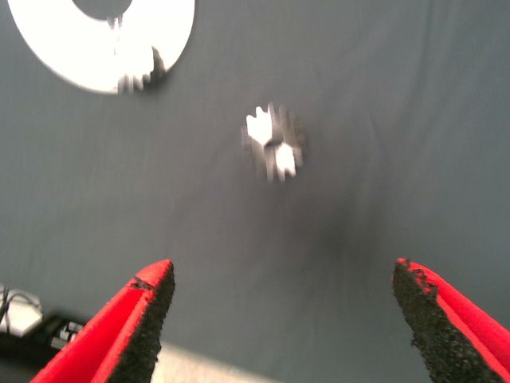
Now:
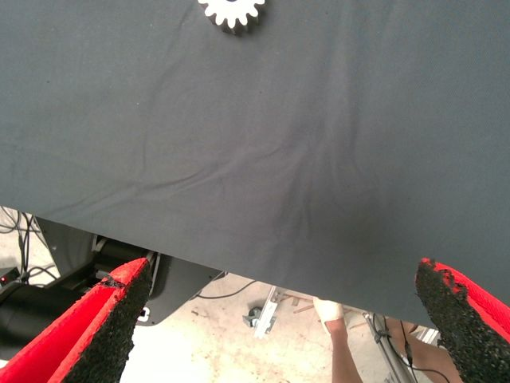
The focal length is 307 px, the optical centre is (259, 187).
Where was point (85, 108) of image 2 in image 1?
[113, 213]
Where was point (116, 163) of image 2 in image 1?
[137, 265]
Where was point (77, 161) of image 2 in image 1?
[98, 259]
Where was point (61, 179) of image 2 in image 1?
[79, 274]
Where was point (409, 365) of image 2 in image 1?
out of view
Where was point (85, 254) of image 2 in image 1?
hidden
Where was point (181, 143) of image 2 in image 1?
[203, 253]
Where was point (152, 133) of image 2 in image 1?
[176, 242]
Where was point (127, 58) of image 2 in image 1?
[162, 174]
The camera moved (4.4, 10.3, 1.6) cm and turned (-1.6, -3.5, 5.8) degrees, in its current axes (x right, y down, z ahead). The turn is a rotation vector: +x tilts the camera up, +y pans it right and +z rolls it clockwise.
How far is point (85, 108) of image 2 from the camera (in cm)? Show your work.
Same point in image 1: (113, 213)
Lens distortion: small
Without the rotation = (113, 213) rotated by (1.6, 3.5, -5.8) degrees = (138, 217)
Shift in y = 217 − 108 = 109 px
Pixels from centre = 217 − 187 = 30 px
Depth = (focal length × move down − pixels from centre × move ahead) ÷ shift = (307 × 10.3 − 30 × 1.6) ÷ 109 = (3162.1 − 48) ÷ 109 = 3114.1 ÷ 109 = 28.6 cm
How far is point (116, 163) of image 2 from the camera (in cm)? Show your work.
Same point in image 1: (137, 265)
Lens distortion: small
Without the rotation = (137, 265) rotated by (1.6, 3.5, -5.8) degrees = (167, 265)
Shift in y = 265 − 163 = 102 px
Pixels from centre = 265 − 187 = 78 px
Depth = (focal length × move down − pixels from centre × move ahead) ÷ shift = (307 × 10.3 − 78 × 1.6) ÷ 102 = (3162.1 − 124.8) ÷ 102 = 3037.3 ÷ 102 = 29.8 cm
